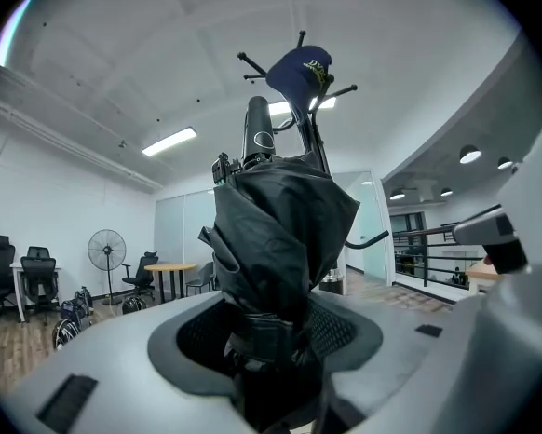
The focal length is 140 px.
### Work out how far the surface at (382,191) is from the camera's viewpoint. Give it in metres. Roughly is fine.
2.4m

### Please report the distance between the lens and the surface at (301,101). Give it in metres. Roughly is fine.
0.2m

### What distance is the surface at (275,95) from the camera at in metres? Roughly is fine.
2.2m

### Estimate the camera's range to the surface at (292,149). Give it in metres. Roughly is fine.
3.0m

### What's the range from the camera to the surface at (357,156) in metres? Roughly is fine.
2.7m

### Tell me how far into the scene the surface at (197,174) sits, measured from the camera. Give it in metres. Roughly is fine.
3.2m

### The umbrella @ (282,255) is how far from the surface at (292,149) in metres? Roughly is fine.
3.3m

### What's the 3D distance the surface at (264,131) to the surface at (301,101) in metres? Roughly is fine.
0.2m

